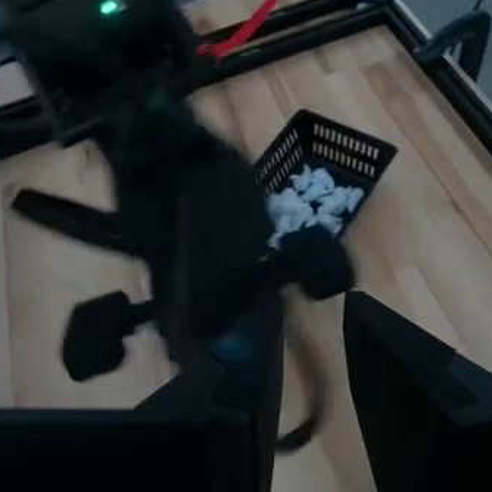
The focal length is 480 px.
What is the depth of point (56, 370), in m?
0.442
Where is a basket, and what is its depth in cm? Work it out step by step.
Pixel: (317, 143)
Edge pixels: (276, 138), (370, 192)
Apparent size = sqrt((370 - 276)^2 + (192 - 138)^2) = 108 px
Physical size: about 11.2 cm
Distance from the camera = focal length * physical size / apparent size = 480 * 11.2 / 108 = 49.8 cm
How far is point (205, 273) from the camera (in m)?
0.192
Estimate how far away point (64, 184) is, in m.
0.558
